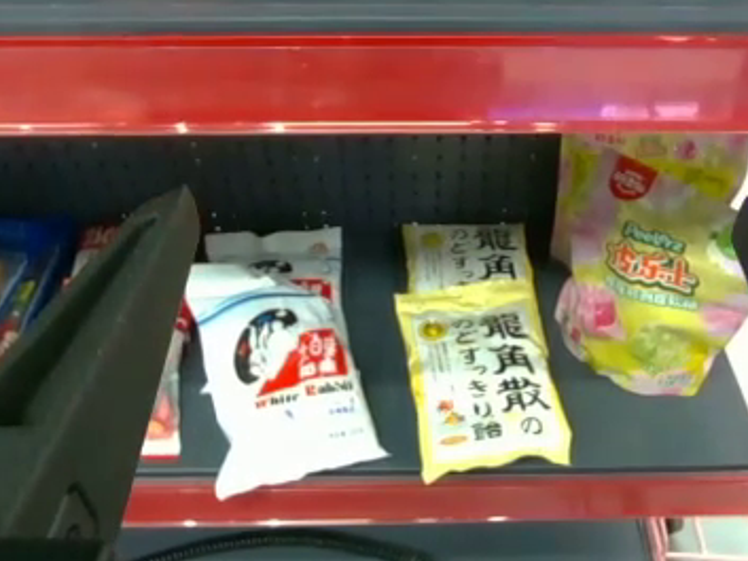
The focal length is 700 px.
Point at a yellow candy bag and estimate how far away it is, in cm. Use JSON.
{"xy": [488, 403], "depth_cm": 56.8}
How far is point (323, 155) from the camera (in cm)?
65.8
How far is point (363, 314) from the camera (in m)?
0.648
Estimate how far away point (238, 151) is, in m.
0.652
